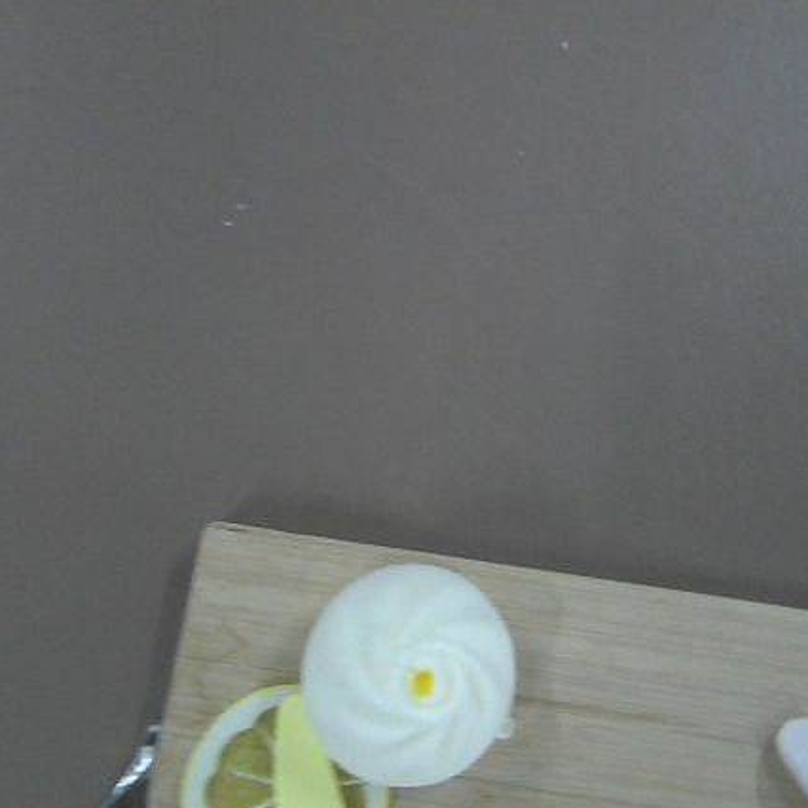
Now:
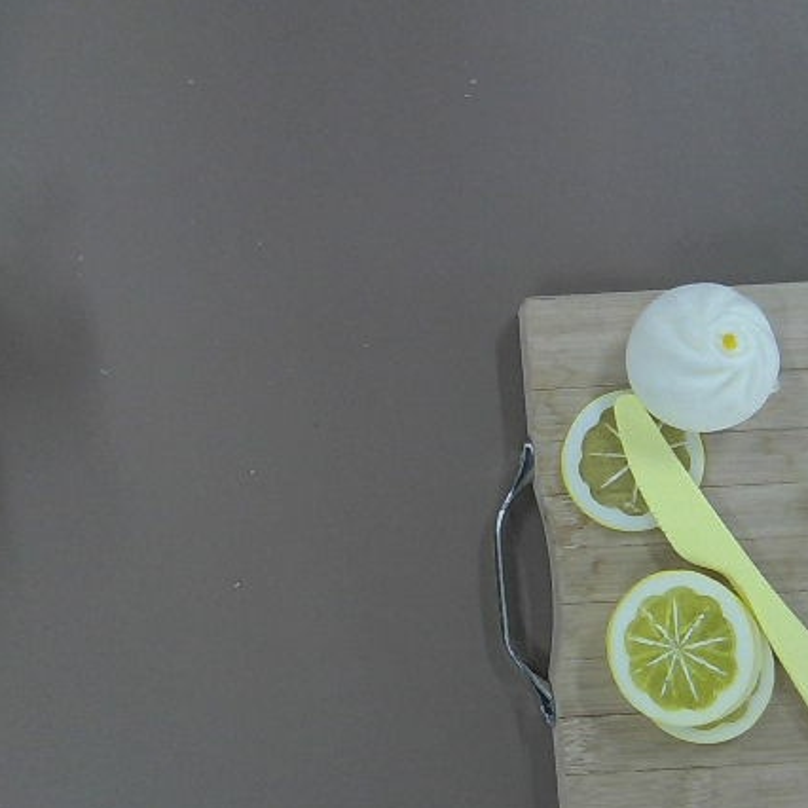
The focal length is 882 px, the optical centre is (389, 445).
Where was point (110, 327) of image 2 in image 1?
out of view
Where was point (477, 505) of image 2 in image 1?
[77, 790]
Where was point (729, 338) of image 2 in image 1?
[424, 677]
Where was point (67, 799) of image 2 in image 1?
out of view
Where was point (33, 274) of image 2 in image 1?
out of view
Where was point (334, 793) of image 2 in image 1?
out of view
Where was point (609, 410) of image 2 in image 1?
[273, 711]
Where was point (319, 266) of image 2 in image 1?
out of view
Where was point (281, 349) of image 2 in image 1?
out of view
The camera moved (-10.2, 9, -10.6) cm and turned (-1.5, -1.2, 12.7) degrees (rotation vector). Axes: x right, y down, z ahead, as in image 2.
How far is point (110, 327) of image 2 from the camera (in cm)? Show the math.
In image 1: out of view, so can't triangulate
Depth by eye ≈ 38.7 cm
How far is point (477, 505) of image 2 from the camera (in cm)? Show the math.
In image 1: (77, 790)
Lens distortion: small
Without the rotation = (77, 790) rotated by (1.5, 1.2, -12.7) degrees = (180, 819)
Parallax in y = 819 − 505 = 314 px
Pixels from centre = 819 − 445 = 374 px
Depth = (focal length × move down − pixels from centre × move ahead) ÷ parallax = (882 × 9 − 374 × (-10.6)) ÷ 314 = (7938 − (-3964.4)) ÷ 314 = 11902.4 ÷ 314 = 37.9 cm
